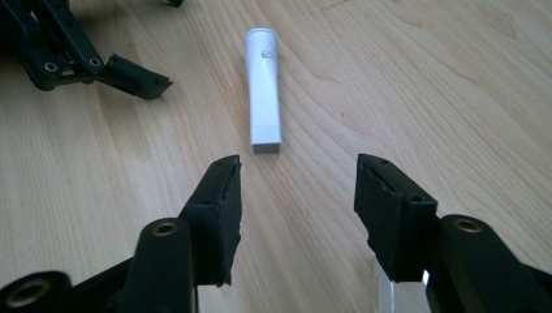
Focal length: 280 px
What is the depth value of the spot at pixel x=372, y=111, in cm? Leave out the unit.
20.7
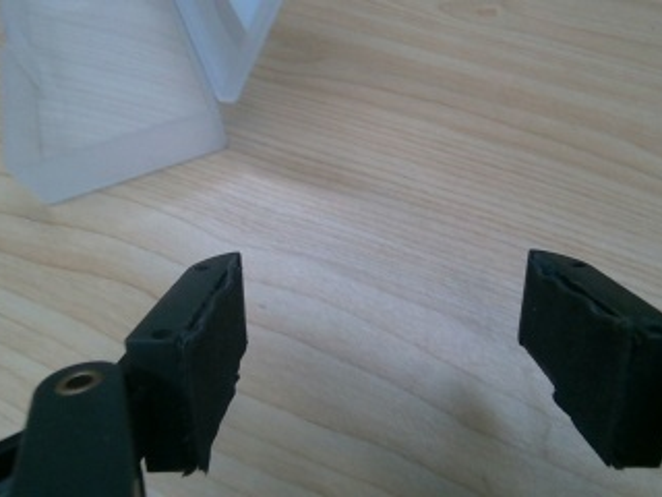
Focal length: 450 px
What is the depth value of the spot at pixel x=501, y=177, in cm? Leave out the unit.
16.0
